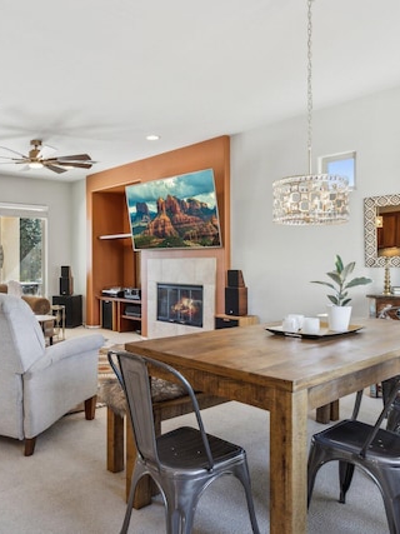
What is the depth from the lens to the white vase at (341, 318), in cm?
239.6
